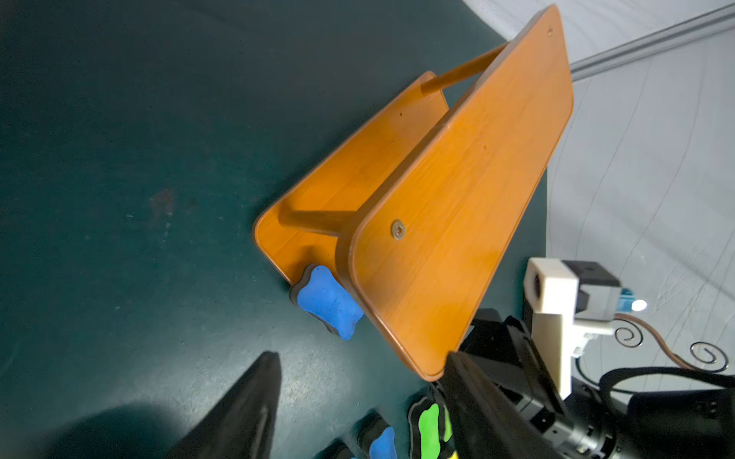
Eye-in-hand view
what's the real distance pixel (379, 420) to pixel (575, 40)
In centimetres, please.
Measured point to point, pixel (379, 420) and pixel (575, 40) are 69.4 centimetres apart.
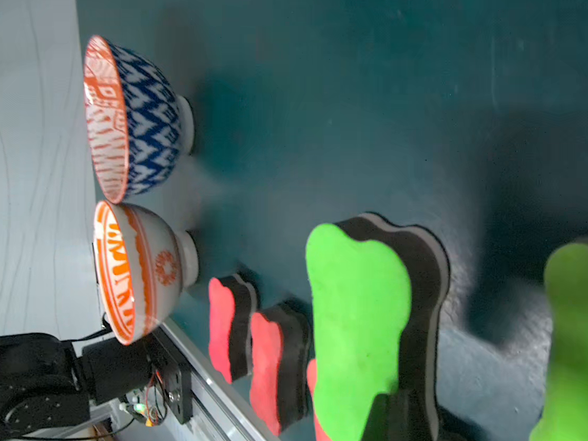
what's the real distance pixel (273, 419) to pixel (261, 427)
In centimetres, please.
Measured point to point, pixel (273, 419) and pixel (261, 427) are 6.8 centimetres apart.
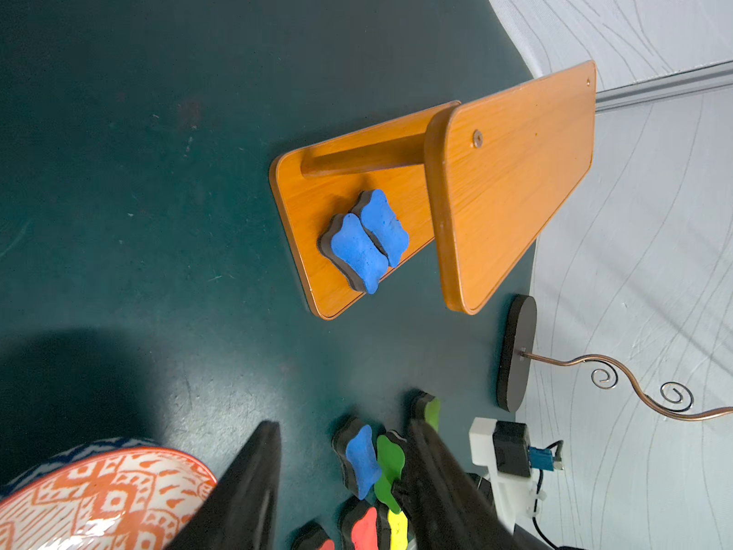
what's the real distance pixel (328, 512) to pixel (21, 55)
In centimetres, please.
Measured point to point, pixel (328, 512) and pixel (21, 55) are 37.7 centimetres apart.
